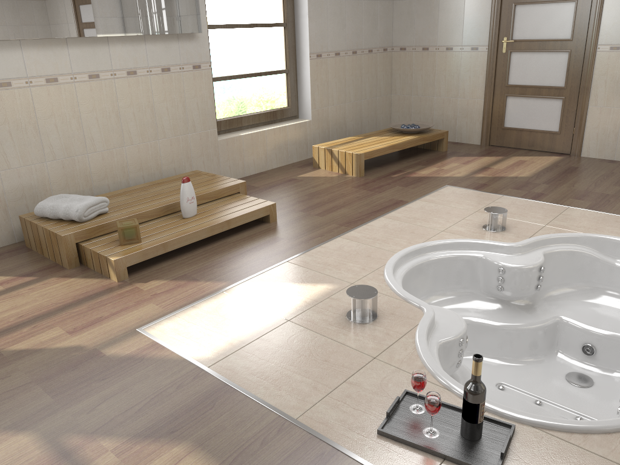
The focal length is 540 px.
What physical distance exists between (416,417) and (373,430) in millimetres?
163

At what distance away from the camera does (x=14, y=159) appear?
3.56m

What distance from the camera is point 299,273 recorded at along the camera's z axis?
3065mm

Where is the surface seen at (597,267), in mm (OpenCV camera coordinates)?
(1822, 220, 3397)

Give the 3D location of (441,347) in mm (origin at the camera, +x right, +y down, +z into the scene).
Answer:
(599, 527, 2452)

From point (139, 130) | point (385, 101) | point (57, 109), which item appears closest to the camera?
point (57, 109)

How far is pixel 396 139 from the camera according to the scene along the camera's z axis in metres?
5.45

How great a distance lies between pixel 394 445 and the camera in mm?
1785

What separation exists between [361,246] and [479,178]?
1925 mm

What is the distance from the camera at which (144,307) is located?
275 centimetres

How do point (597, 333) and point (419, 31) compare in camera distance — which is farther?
point (419, 31)

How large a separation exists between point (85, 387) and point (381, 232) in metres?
2.11

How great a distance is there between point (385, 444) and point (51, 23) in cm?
328

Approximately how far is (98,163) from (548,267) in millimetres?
3231

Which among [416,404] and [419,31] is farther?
[419,31]

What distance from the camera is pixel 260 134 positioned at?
5.17 metres

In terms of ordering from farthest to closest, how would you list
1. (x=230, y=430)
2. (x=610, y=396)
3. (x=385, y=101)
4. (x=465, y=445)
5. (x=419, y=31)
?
(x=385, y=101) > (x=419, y=31) > (x=610, y=396) > (x=230, y=430) > (x=465, y=445)

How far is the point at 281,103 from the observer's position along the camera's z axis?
5550 mm

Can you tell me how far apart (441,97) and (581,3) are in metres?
1.68

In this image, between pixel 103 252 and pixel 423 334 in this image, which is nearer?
pixel 423 334

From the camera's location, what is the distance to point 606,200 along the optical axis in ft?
13.4

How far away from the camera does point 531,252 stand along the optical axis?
3.35 meters

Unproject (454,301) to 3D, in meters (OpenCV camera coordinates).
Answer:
(0.92, 0.44, 3.43)
